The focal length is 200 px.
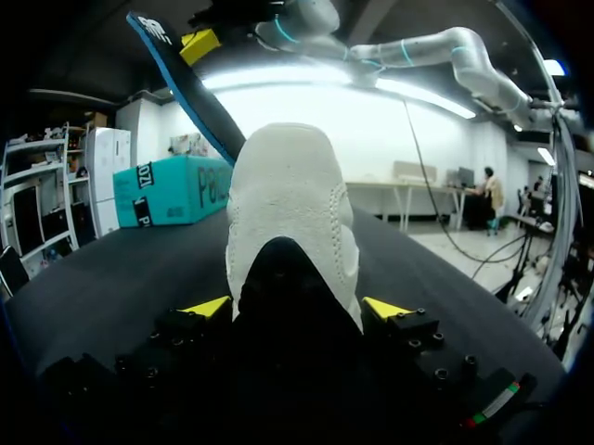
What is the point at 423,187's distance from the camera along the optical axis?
266.6cm

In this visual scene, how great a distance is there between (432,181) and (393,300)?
3810mm

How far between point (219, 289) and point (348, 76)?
3312 mm

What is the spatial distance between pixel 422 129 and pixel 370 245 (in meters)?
3.88

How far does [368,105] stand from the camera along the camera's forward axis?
2.73 m

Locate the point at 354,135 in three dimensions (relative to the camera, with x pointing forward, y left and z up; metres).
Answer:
(2.861, -0.918, 1.494)

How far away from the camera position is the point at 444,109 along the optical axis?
8.806 ft

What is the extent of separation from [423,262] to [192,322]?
9.55 inches

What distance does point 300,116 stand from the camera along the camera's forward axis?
2.78 m

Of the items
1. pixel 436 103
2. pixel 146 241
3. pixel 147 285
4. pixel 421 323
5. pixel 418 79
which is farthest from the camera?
pixel 436 103

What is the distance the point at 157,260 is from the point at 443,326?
1.064 feet

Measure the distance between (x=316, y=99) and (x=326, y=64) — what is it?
0.68 m

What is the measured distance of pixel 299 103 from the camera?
273.0 cm

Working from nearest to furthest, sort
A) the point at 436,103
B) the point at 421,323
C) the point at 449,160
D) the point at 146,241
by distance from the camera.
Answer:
the point at 421,323 → the point at 146,241 → the point at 436,103 → the point at 449,160

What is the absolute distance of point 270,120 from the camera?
2.78 metres

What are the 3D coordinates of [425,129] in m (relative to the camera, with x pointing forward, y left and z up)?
(2.809, -2.433, 1.870)

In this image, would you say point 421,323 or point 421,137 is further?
point 421,137

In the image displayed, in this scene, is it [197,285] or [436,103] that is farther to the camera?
[436,103]

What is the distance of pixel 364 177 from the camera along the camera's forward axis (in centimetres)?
300.6

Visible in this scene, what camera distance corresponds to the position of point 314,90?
2.68 meters

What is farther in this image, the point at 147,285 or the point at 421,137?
the point at 421,137

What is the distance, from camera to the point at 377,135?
285.9cm

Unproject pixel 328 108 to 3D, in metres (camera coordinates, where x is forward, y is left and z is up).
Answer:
(2.755, -0.496, 1.952)
